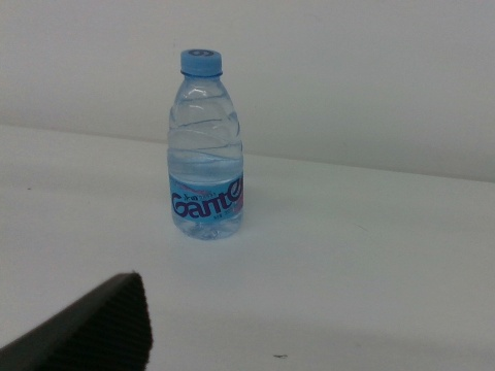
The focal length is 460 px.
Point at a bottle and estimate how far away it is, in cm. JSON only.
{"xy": [204, 153], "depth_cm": 38.6}
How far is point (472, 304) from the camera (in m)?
0.40
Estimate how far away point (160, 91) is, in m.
0.63
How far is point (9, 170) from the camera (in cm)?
51.0
